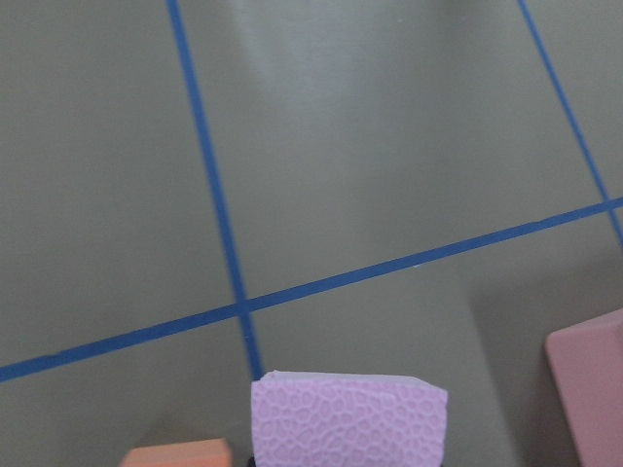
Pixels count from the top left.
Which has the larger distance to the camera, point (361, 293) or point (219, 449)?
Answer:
Of point (361, 293) and point (219, 449), the camera is farther from point (361, 293).
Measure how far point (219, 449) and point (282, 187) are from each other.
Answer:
The real-world distance between point (219, 449) and point (282, 187) is approximately 21.0cm.
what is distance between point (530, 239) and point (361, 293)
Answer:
The distance of point (530, 239) from point (361, 293) is about 18.9cm.
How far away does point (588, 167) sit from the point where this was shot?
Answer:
In this image, the depth of point (588, 167) is roughly 49.1cm.
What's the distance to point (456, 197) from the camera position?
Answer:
Relative to the camera, point (456, 197) sits at a depth of 43.8cm.
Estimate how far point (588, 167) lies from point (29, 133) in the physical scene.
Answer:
Taking depth into account, point (29, 133) and point (588, 167) are 53.9cm apart.
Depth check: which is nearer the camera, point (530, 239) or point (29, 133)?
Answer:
Weighing point (530, 239) against point (29, 133) for camera distance, the nearer is point (29, 133).
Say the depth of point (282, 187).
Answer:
Point (282, 187) is at a depth of 39.4cm.
